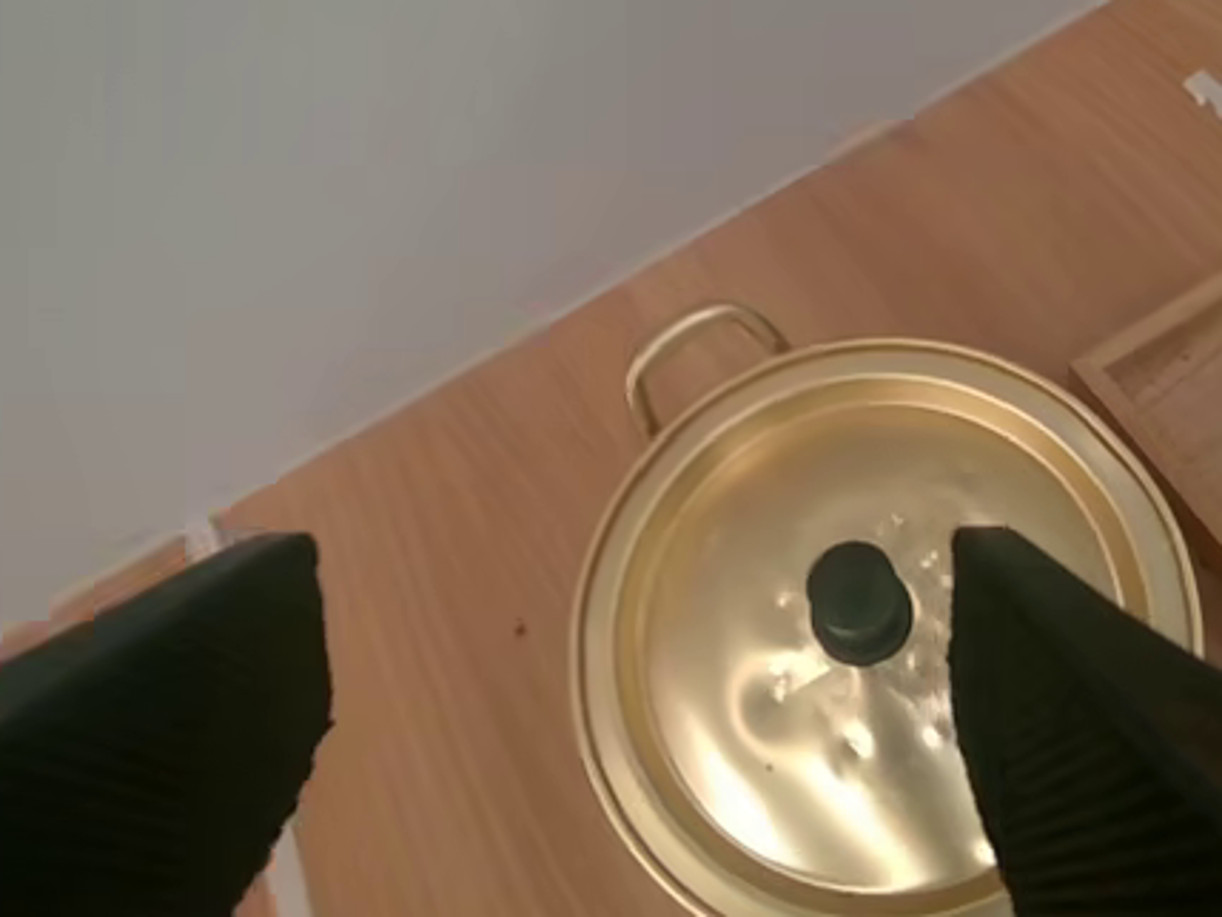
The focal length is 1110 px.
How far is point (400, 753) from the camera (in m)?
0.387
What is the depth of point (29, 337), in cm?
35.4
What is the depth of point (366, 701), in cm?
40.0
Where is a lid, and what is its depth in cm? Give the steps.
Pixel: (761, 687)
Opposite edges: (696, 914), (1030, 374)
Span in pixels = sqrt((1030 - 696)**2 + (914 - 374)**2) = 635 px
Actual span ~ 17.1 cm
Distance from the camera = focal length * actual span / span in pixels = 1110 * 17.1 / 635 = 29.9 cm
